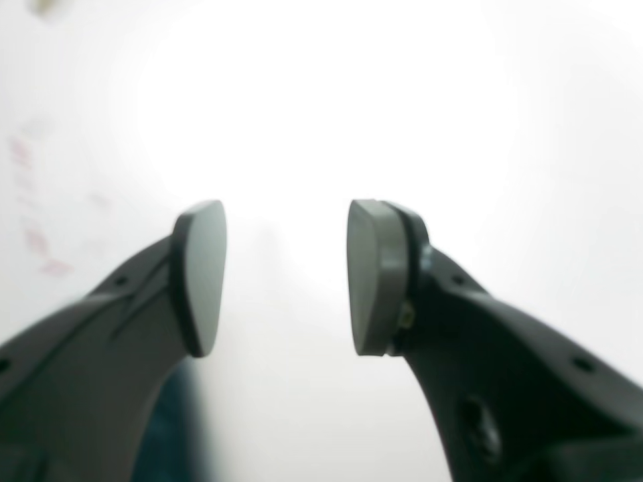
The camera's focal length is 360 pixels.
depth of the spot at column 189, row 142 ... 0.251 metres
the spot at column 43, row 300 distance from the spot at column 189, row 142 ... 0.180 metres
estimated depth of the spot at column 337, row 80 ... 0.219 metres
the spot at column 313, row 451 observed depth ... 0.188 metres
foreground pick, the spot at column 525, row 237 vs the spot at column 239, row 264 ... the spot at column 525, row 237
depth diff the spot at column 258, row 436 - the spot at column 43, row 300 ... -0.079 metres
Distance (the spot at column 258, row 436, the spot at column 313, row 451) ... 0.033 metres
